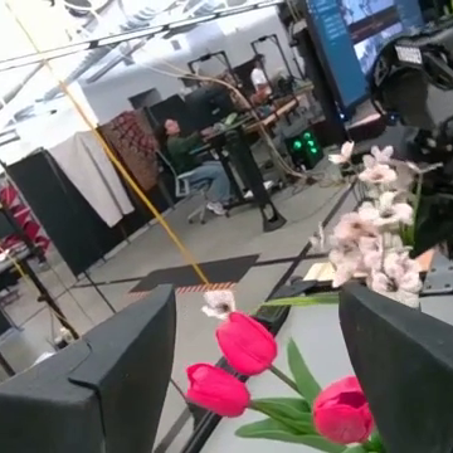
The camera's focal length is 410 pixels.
Which way should the end effector shift to line up with the big green leaf near 268,429, left or right?
Answer:
Right, as far as I can tell.
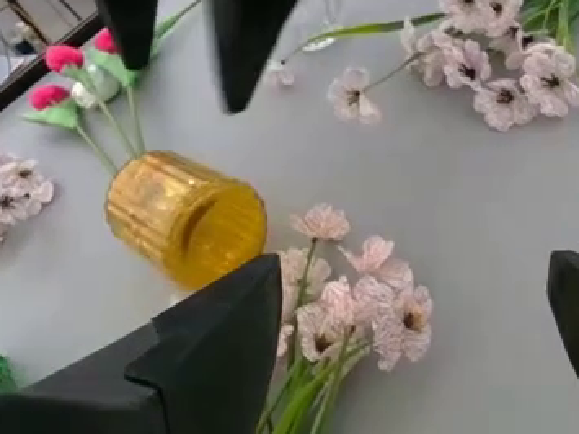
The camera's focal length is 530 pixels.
Which way should the end effector shift to line up with the yellow vase near 186,216, left or right?
Answer:
Left, as far as I can tell.
